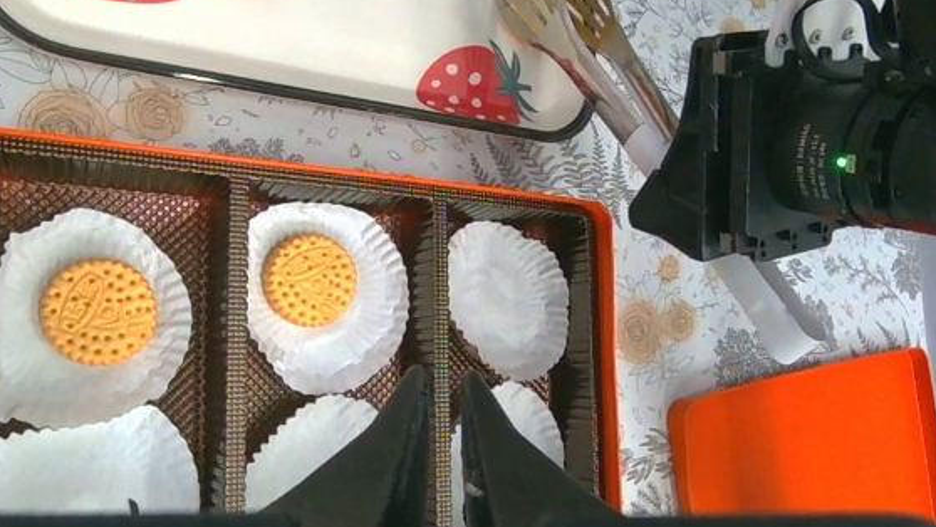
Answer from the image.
Pick the one farther from the gripper's fingertips: the strawberry-print tray at (368, 31) or the orange-yellow cookie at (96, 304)?
Options: the strawberry-print tray | the orange-yellow cookie
the strawberry-print tray

In this image, would the white fluted paper cup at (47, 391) be right or left of the strawberry-print tray at (368, 31)?
Options: left | right
left

in the photo, does the orange-yellow cookie have to go down or up to get to the white fluted paper cup?
Options: up | down
down

